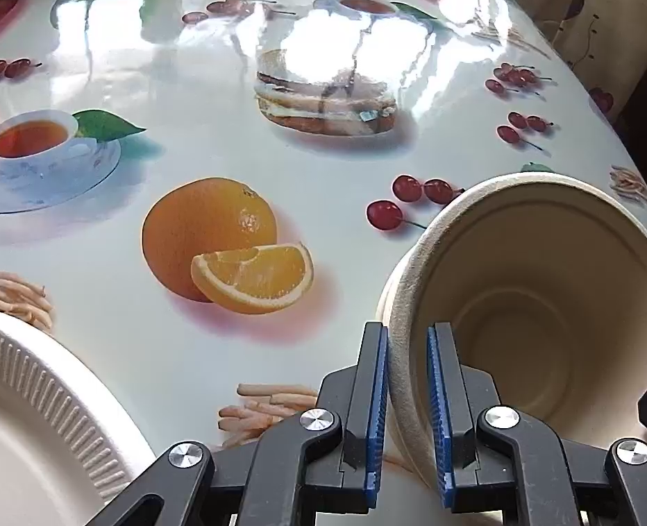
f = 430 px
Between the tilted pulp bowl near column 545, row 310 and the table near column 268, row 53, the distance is 232 millimetres.
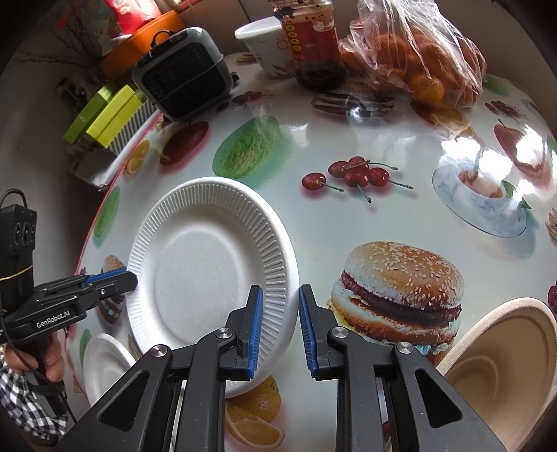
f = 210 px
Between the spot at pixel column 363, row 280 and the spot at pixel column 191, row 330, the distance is 138 millimetres.
